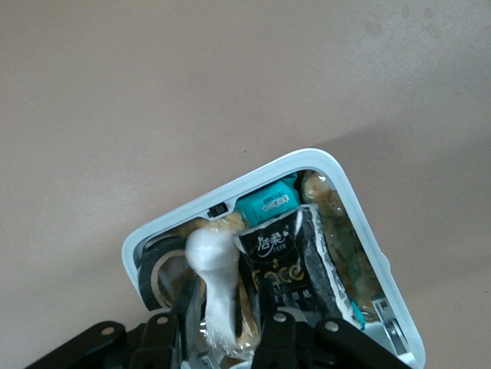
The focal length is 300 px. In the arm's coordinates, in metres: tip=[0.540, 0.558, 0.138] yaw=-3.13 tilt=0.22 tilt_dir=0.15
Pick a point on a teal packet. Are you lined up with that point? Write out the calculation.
Teal packet: pixel (278, 197)
Spot straight below the gripper: (233, 283)
Gap right in the picture: about 0.024 m
Gap up in the picture: about 0.046 m
Picture right, in the arm's axes = (cos(yaw), sin(yaw)) = (cos(-3.13), sin(-3.13)) = (-1.000, -0.012)
Picture up, in the arm's axes = (-sin(yaw), cos(yaw)) = (0.012, -1.000)
Move = gap right * picture right + gap up * picture up = 0.024 * (-1.000, -0.012) + 0.046 * (0.012, -1.000) = (-0.023, -0.046) m
Target = tip + move = (0.540, 0.558) + (-0.023, -0.046) = (0.517, 0.512) m
Distance to move = sqrt((-0.023)^2 + (-0.046)^2) = 0.051 m
Lined up (within 0.02 m)? 0.051 >= 0.02, so no
